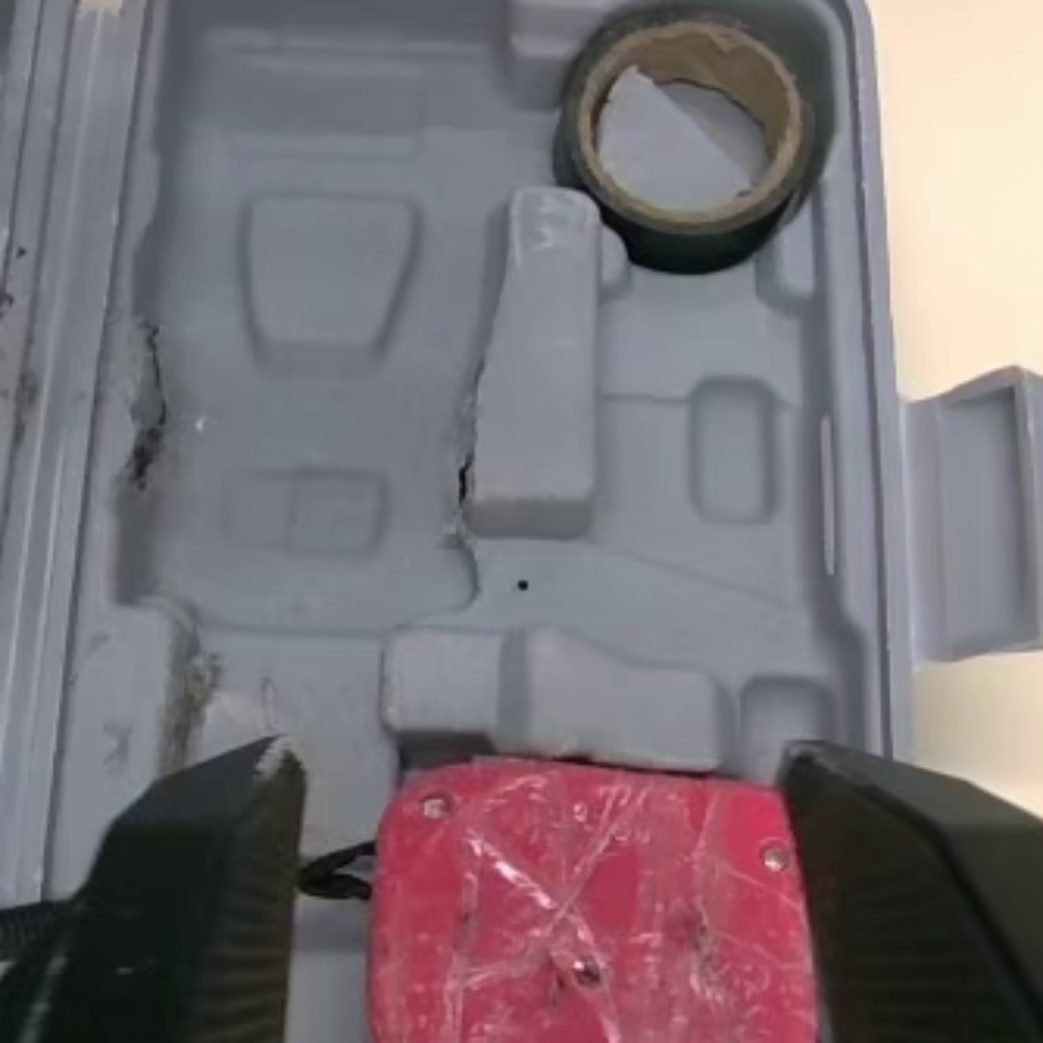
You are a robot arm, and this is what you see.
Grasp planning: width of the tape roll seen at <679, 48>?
Approx. 4.3 cm.
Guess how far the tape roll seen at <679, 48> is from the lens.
Approx. 19.8 cm.
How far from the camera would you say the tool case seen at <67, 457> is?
Approx. 18.0 cm.
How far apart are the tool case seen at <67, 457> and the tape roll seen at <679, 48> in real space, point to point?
Approx. 11.8 cm.
